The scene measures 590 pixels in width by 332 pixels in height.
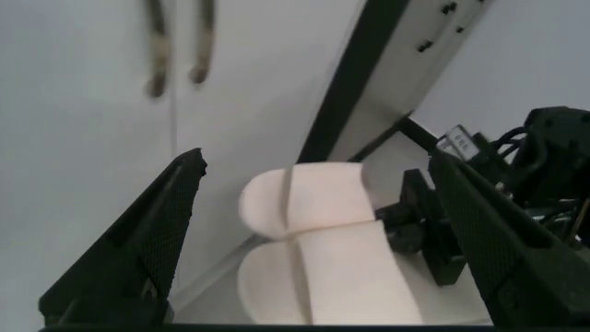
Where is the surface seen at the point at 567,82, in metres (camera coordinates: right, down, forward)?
(0.767, -0.240, 0.811)

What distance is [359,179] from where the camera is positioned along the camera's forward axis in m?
0.32

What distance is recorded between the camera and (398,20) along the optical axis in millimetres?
498

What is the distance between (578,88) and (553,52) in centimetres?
12.0

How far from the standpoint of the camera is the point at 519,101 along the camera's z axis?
90.2 cm

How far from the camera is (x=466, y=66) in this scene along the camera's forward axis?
37.60 inches

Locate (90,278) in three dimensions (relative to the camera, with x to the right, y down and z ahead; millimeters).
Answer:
(-46, 25, 68)

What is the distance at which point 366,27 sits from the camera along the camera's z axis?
443 millimetres

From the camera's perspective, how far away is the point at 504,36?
850 millimetres

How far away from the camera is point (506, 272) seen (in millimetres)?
79

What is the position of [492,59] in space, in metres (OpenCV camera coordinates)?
(0.615, -0.335, 0.896)

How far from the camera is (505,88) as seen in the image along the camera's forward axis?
90.9cm

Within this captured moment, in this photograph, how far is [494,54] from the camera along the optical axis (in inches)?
34.98
